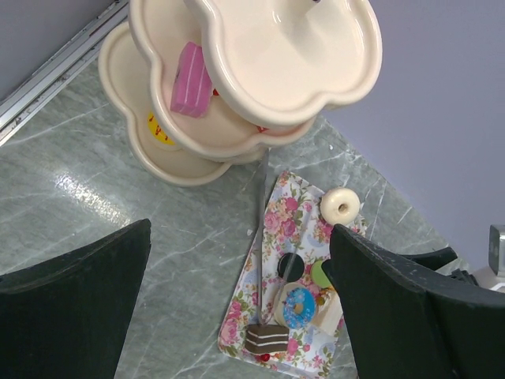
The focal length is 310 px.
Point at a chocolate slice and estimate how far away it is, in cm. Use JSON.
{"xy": [263, 339], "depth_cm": 44.5}
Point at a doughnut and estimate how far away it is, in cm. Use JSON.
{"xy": [339, 207], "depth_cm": 55.3}
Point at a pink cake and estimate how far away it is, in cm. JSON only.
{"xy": [192, 92], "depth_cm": 30.4}
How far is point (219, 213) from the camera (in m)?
0.470
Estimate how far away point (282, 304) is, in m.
0.469
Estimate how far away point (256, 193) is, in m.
0.504
